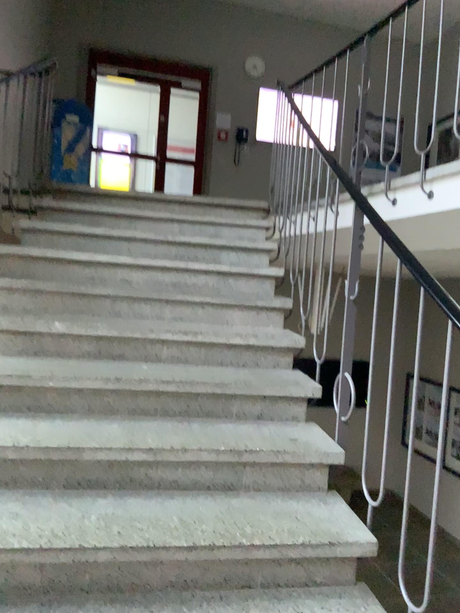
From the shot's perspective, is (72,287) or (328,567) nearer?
(328,567)

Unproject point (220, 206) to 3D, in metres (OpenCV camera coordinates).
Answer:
(-0.07, -0.70, 3.84)

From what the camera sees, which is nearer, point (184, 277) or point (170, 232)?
point (184, 277)

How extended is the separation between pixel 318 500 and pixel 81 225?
2.22 m

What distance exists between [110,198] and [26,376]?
2.09 metres

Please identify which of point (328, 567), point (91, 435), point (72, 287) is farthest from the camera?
point (72, 287)

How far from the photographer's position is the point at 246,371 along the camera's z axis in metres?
2.22

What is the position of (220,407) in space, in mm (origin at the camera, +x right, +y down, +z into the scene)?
(-35, 432, 2059)

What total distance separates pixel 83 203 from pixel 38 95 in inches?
29.4

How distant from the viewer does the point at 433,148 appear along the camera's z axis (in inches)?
96.7

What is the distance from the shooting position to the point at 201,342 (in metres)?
2.35

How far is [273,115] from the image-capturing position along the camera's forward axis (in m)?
3.94

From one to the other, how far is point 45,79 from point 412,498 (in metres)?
3.42

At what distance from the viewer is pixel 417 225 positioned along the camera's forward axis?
2799mm

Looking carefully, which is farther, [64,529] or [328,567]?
[328,567]

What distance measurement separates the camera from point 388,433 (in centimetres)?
156

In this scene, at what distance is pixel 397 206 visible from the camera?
2707mm

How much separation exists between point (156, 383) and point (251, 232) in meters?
1.75

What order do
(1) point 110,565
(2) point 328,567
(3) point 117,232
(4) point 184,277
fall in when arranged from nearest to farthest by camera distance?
(1) point 110,565
(2) point 328,567
(4) point 184,277
(3) point 117,232

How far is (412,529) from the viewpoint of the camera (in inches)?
58.5

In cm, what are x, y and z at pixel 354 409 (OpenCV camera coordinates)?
(46, 41, 189)

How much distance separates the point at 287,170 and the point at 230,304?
4.48 feet

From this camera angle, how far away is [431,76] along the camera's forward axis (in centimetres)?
247
